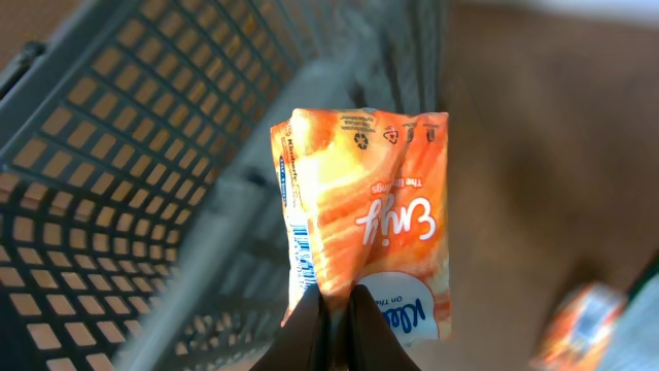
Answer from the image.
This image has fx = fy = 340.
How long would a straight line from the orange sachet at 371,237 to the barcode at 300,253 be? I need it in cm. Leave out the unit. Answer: 2.0
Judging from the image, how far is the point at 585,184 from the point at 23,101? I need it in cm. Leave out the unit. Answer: 53.6
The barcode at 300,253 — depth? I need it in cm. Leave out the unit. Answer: 9.3
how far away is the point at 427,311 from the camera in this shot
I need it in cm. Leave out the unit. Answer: 10.4
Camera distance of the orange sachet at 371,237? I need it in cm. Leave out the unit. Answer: 9.0
